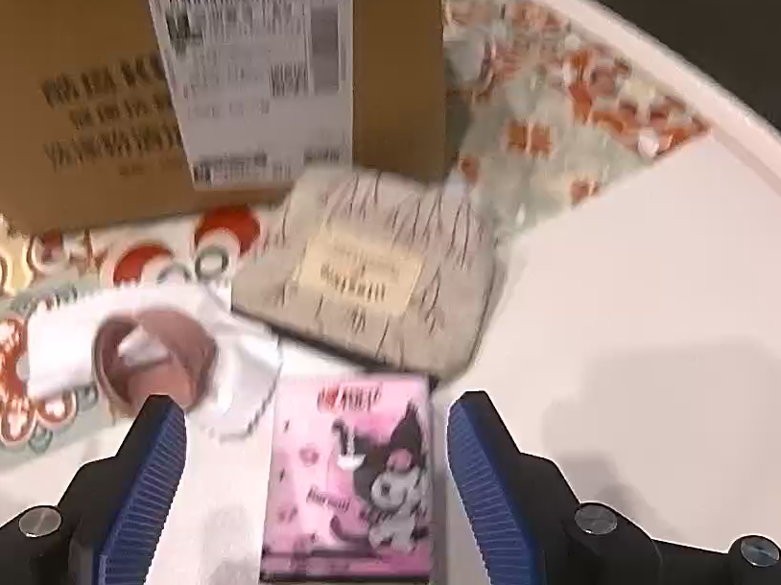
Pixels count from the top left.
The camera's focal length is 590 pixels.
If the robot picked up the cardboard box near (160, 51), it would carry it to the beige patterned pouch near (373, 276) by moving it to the right in the frame.
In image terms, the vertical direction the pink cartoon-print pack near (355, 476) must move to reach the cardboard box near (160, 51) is up.
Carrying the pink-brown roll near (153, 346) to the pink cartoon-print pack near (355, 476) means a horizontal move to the right in the frame.
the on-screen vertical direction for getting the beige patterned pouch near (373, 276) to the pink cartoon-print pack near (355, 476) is down
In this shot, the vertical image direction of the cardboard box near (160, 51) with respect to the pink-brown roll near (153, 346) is up.
